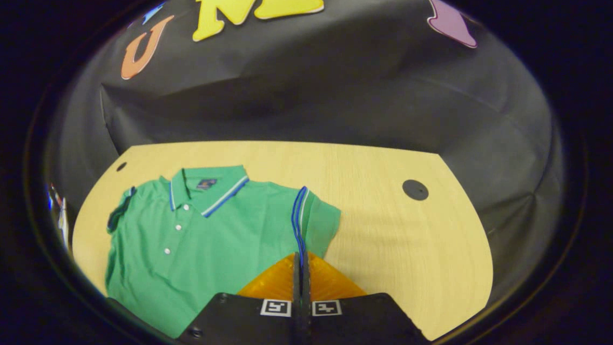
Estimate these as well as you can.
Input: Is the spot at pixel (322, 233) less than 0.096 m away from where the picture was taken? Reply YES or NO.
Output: NO
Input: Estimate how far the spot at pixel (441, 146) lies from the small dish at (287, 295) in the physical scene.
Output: not in this picture
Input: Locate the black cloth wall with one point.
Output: (334, 87)
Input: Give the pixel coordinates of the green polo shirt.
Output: (210, 238)
